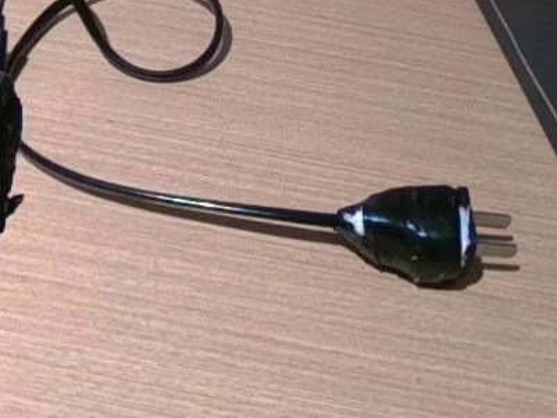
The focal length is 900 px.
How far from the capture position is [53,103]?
1.141ft

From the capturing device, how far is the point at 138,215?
12.50 inches

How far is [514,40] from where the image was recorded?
0.39 meters

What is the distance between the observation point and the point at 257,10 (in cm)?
40.1

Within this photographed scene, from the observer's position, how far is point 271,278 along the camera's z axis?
305 millimetres

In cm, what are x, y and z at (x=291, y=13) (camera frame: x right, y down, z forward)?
(0.6, -8.9, 40.2)

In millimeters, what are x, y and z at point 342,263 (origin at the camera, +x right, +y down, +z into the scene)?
(22, 18, 315)

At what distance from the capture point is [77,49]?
1.215 ft

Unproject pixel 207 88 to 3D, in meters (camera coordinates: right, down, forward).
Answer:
(-0.029, -0.050, 0.364)

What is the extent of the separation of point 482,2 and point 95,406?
10.28 inches

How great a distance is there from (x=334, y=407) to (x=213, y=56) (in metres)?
0.16

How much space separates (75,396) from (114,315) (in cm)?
3.0

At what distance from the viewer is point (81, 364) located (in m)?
0.28

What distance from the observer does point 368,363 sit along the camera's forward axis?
0.942 ft

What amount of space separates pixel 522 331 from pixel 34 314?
159 millimetres

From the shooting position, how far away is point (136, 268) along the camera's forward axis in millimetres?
301

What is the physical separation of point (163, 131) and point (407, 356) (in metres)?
0.13

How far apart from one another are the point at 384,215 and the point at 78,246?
4.07 inches
